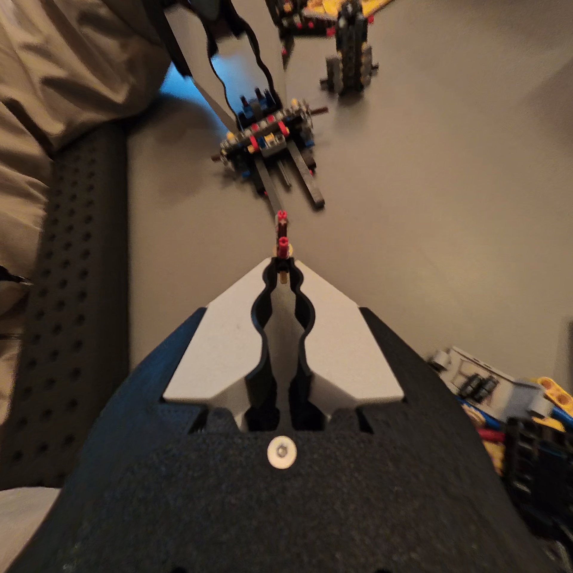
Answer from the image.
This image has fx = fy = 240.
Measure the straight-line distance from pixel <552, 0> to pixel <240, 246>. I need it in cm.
Straight line: 37 cm.

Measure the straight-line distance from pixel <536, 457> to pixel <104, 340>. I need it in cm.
Straight line: 26 cm.

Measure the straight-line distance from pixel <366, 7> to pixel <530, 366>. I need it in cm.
Straight line: 40 cm.

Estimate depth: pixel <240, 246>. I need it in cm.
The depth is 21 cm.

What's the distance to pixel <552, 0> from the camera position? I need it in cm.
Around 22 cm.

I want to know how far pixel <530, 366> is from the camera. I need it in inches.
Estimated at 5 in.

